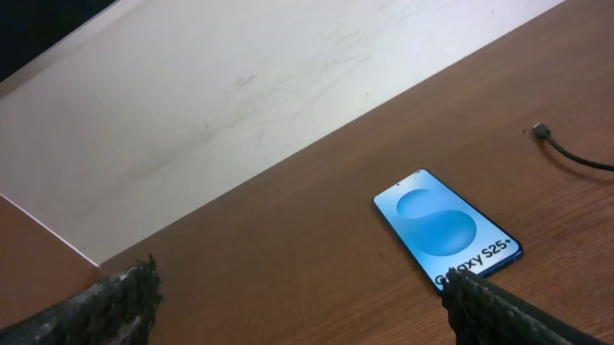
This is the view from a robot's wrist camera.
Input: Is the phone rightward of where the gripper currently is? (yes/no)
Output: Yes.
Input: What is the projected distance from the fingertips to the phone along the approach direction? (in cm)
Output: Roughly 15.9 cm.
